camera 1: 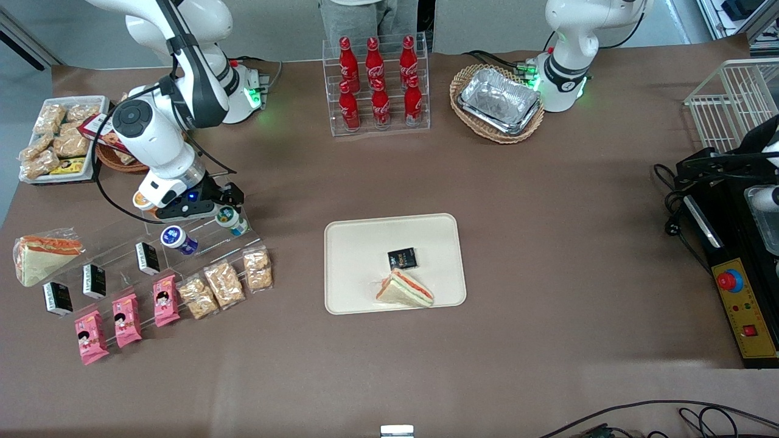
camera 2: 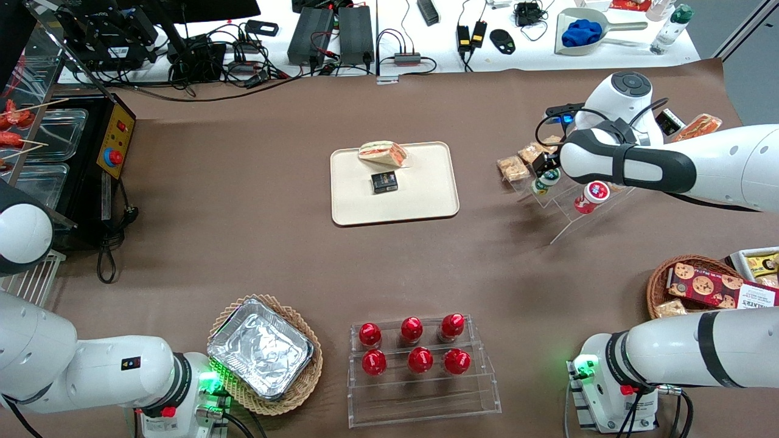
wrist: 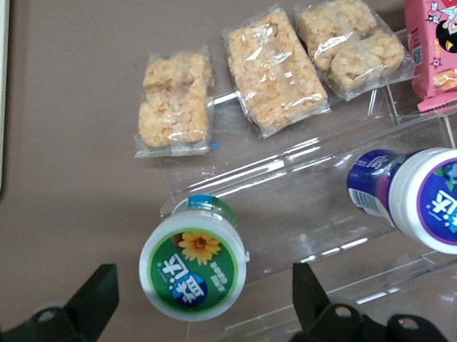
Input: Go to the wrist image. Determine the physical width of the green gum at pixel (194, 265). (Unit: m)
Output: 0.056 m
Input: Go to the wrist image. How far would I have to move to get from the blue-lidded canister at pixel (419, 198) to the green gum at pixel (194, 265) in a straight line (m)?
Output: 0.119 m
